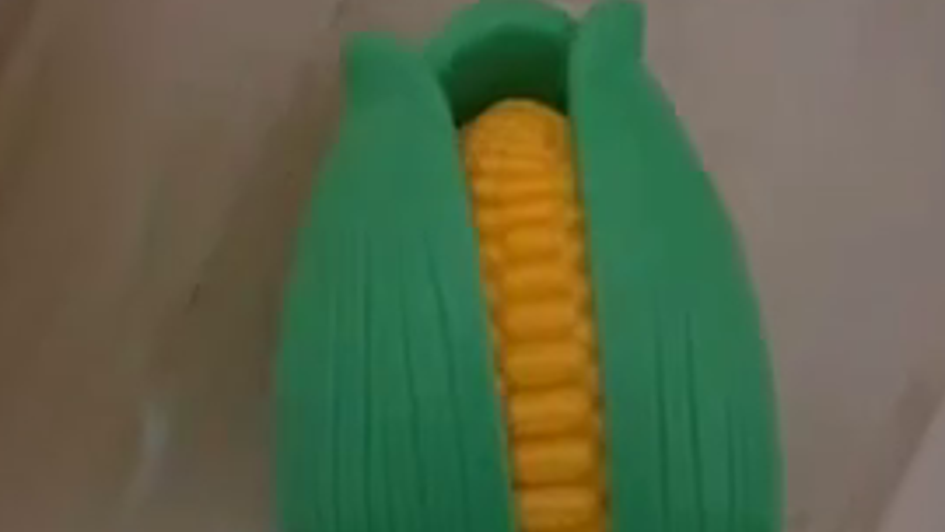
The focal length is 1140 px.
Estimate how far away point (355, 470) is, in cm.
9.8
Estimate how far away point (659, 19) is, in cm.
13.9
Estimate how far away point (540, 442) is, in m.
0.10
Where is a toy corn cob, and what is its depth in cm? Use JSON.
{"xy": [530, 495], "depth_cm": 9.7}
